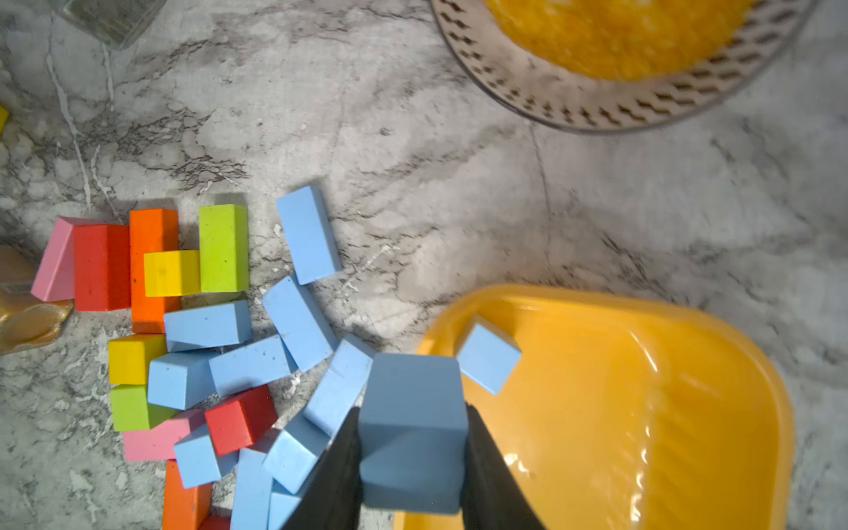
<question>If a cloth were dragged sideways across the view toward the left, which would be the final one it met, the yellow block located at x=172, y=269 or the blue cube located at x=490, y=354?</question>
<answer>the yellow block</answer>
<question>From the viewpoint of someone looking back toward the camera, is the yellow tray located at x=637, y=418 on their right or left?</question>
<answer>left</answer>
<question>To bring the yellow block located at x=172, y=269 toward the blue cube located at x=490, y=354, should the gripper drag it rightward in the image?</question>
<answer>yes</answer>
